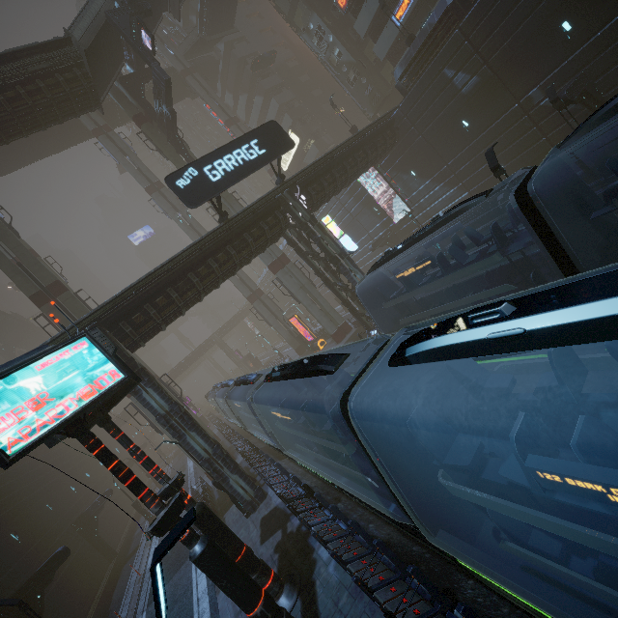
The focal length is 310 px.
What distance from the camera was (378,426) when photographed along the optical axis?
5.25 metres

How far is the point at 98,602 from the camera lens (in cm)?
2164

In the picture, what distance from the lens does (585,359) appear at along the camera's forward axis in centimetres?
400

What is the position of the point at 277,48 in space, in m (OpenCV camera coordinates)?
(-5.14, -42.61, 50.59)

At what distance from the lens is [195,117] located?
7231 cm

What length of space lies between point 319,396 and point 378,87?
126ft

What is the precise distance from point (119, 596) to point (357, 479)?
2154cm

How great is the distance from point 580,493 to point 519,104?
2554 centimetres

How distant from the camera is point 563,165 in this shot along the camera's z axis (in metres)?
8.05

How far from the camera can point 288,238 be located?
22703 mm

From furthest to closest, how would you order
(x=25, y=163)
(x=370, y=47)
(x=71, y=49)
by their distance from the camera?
1. (x=25, y=163)
2. (x=370, y=47)
3. (x=71, y=49)

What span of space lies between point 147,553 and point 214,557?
21499mm

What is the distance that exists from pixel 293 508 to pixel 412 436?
771cm

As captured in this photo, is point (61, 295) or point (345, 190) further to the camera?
point (345, 190)

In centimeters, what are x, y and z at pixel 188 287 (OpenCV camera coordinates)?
(-649, -117, 1669)

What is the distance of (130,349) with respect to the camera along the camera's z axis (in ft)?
51.5

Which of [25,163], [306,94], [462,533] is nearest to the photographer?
[462,533]

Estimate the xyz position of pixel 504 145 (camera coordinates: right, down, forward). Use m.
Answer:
(13.69, -11.46, 21.64)

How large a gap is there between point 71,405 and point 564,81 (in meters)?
27.3

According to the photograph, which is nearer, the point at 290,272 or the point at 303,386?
the point at 303,386

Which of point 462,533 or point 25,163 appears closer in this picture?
point 462,533

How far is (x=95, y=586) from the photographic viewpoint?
24.0 metres

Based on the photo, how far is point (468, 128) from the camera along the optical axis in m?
22.6
